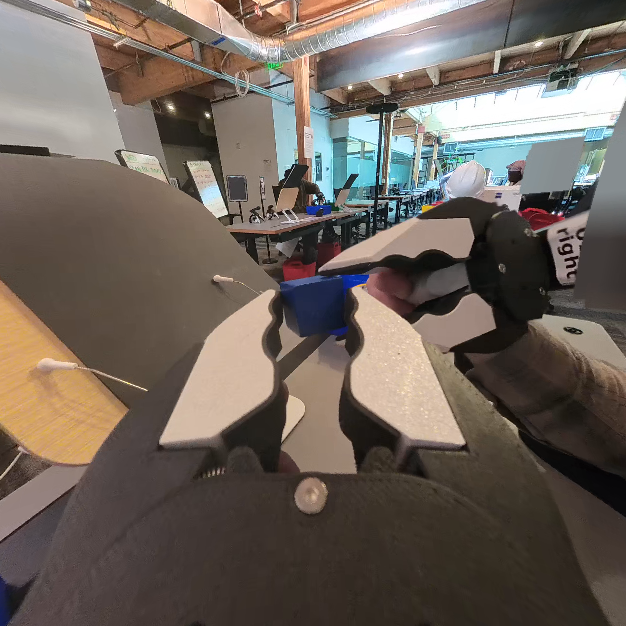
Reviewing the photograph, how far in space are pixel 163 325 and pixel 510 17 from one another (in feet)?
15.418

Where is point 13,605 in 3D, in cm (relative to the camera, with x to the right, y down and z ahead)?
(-27.8, 27.2, 24.4)

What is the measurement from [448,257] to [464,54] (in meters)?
4.636

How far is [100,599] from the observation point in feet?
0.124

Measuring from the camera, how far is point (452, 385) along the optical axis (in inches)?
2.98

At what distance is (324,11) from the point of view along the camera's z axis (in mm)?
3478

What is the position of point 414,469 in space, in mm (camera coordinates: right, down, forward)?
(23, 36, 61)

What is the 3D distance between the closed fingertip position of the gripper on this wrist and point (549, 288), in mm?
169

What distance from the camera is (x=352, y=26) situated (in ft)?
10.049

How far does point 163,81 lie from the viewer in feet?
16.395

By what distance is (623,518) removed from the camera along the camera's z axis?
0.927 feet

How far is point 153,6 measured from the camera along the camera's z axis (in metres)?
2.439

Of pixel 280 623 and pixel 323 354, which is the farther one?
pixel 323 354

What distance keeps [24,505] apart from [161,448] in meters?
0.462

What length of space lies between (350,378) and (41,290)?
294 millimetres

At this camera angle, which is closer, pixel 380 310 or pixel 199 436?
pixel 199 436

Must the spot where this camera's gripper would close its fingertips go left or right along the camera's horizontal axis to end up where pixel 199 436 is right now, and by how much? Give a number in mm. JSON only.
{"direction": "left", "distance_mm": 28}

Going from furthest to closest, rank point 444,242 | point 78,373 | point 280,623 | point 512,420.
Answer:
point 512,420 → point 78,373 → point 444,242 → point 280,623

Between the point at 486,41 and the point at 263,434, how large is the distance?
15.552 feet

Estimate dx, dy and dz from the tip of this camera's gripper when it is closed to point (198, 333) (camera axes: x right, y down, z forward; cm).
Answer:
(-13.1, 3.4, 15.7)

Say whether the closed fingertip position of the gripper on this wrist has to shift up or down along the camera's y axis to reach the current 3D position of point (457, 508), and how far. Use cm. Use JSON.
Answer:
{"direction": "down", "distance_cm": 4.6}

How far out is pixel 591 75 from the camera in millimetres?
4500

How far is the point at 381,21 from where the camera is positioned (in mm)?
2944

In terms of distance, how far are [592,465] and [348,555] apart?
0.440 metres

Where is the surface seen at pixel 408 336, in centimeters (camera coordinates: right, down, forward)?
(3.4, 0.9, 9.4)

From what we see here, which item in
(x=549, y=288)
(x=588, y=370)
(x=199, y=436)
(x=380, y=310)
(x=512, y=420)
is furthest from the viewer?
(x=512, y=420)

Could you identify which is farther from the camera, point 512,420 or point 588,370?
point 512,420
